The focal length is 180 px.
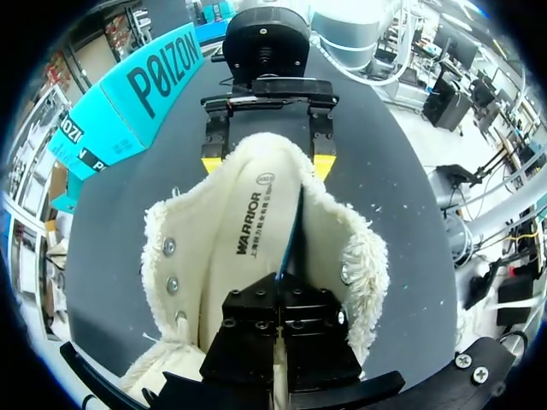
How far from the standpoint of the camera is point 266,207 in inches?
5.33

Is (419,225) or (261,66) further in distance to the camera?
(419,225)

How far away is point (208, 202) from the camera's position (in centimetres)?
11.1

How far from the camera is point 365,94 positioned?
25.4 centimetres

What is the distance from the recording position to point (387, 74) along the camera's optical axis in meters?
1.324

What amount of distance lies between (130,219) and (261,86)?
0.744 feet

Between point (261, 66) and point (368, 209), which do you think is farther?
point (368, 209)

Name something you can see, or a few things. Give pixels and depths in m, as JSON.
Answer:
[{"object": "insole", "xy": [248, 223], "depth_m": 0.132}]

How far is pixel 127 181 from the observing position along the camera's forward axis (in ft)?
0.671

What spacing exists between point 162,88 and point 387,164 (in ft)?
1.310

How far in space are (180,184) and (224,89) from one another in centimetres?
21.6

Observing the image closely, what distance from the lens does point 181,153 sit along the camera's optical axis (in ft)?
0.700

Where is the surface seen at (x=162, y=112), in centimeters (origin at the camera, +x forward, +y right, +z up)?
(24.6, -22.2, 18.6)

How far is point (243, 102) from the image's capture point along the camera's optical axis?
0.158 m

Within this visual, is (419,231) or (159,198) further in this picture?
(159,198)

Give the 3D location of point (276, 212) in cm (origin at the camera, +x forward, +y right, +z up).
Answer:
(13.5, -0.4, 0.0)

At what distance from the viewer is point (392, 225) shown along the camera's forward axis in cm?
16.2

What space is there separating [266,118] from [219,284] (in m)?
0.215
